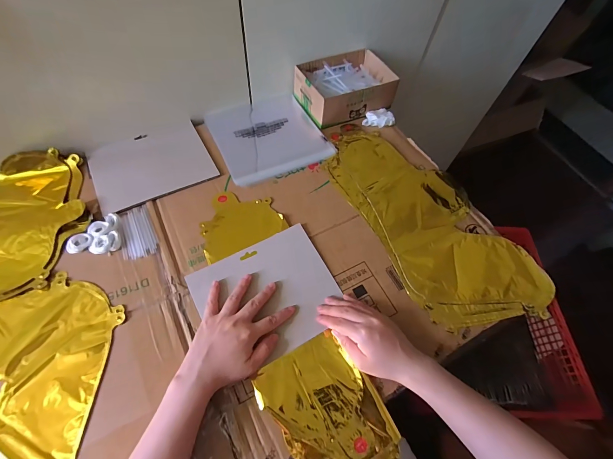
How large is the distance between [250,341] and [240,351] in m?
0.02

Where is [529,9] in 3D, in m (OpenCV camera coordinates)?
(0.698, -0.692, 0.939)

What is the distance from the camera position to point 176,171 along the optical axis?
60.4cm

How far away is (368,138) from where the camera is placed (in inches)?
24.07

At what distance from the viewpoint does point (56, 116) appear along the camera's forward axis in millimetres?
502

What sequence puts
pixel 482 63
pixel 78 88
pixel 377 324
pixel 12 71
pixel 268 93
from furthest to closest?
1. pixel 482 63
2. pixel 268 93
3. pixel 78 88
4. pixel 12 71
5. pixel 377 324

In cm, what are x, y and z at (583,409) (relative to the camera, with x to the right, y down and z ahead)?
(60.3, 39.3, 65.1)

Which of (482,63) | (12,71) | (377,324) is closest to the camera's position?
(377,324)

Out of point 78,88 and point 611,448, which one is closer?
point 78,88

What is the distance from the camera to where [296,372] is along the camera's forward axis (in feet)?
1.27

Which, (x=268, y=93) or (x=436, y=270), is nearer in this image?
(x=436, y=270)

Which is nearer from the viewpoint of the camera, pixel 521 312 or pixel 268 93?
pixel 521 312

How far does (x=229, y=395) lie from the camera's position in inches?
14.60

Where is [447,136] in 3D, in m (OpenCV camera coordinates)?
(0.602, -0.398, 1.277)

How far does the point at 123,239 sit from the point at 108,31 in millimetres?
358

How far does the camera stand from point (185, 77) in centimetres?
59.7

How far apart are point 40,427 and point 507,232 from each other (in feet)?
3.56

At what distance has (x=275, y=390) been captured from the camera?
37.7 cm

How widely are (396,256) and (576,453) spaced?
2.543ft

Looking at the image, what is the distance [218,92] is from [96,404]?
56.8cm

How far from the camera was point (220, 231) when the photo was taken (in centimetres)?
47.7

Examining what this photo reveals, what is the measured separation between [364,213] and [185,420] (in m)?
0.38

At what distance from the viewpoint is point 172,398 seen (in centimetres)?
32.6
